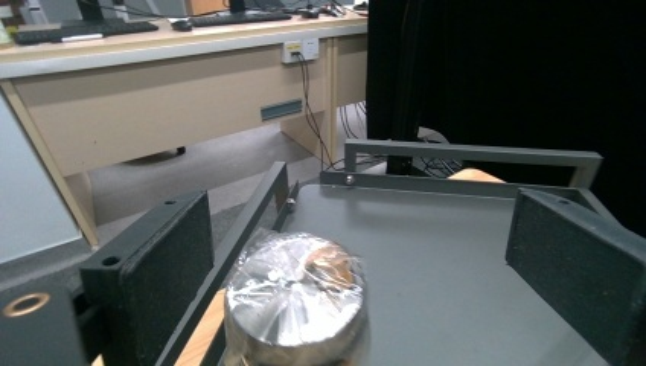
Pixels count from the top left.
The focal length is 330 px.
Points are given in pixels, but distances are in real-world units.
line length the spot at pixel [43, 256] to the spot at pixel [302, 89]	4.0 ft
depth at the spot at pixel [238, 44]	4.2 ft
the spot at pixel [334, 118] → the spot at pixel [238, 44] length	2.0 ft
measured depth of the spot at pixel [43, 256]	4.0 ft
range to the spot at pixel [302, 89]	5.1 ft
